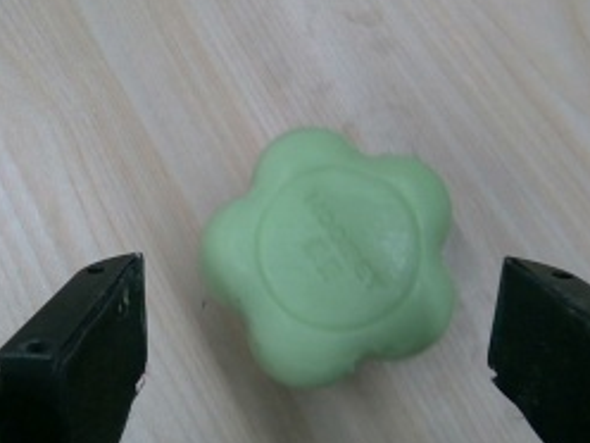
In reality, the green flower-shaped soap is 2 inches wide.
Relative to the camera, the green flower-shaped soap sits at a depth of 5 inches.
